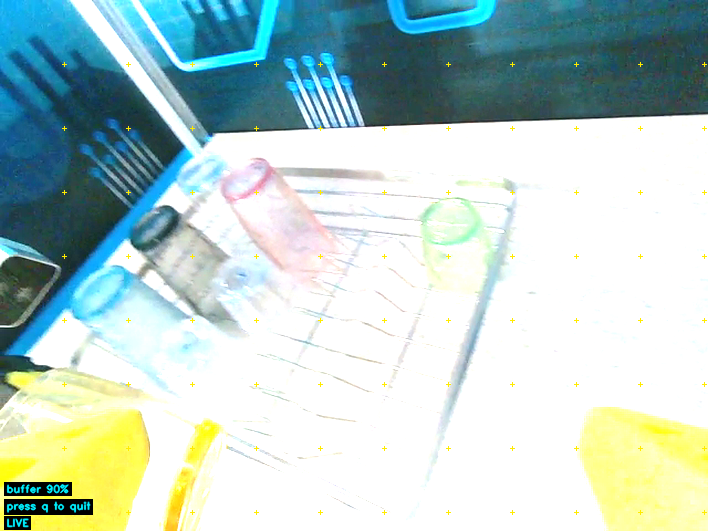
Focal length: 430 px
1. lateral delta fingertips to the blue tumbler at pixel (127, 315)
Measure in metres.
0.223 metres to the left.
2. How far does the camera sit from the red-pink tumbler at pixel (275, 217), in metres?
0.460 metres.
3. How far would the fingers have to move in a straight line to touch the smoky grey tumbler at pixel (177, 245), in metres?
0.420 metres.
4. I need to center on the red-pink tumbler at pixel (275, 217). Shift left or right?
Left.
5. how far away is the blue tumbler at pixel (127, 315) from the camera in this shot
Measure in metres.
0.417 metres.
